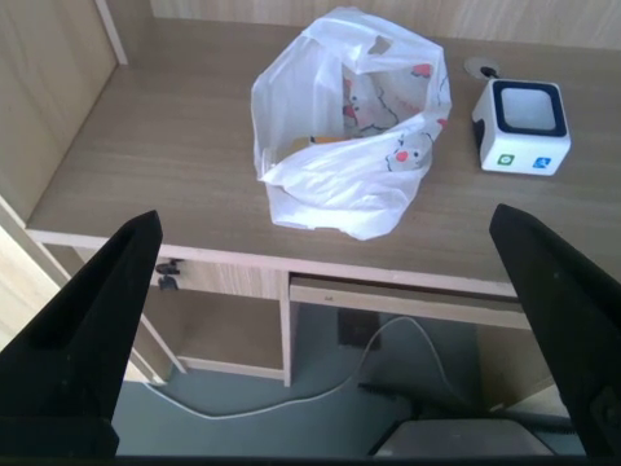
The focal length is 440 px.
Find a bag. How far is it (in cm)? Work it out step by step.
Pixel: (352, 89)
Edge pixels: (253, 93), (432, 158)
Size in pixels = sqrt((432 - 253)^2 + (158 - 93)^2) = 190 px
Real size: about 24.0 cm
Depth = focal length * real size / size in pixels = 440 * 24.0 / 190 = 55.6 cm
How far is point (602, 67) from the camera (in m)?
0.674
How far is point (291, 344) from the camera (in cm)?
84.6
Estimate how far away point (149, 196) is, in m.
0.533
